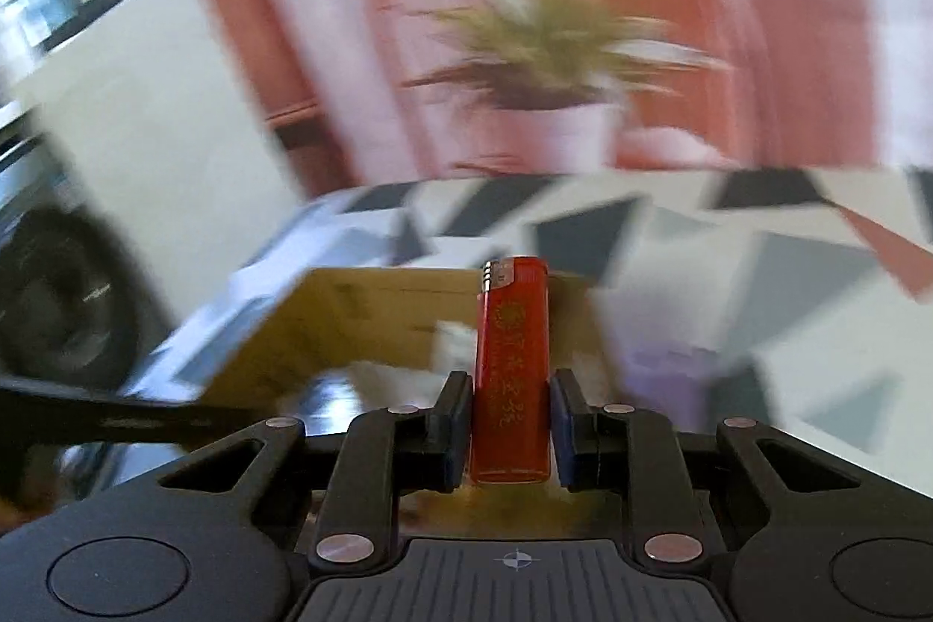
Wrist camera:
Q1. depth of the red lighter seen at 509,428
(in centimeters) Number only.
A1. 12

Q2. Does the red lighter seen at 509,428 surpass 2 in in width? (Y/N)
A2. N

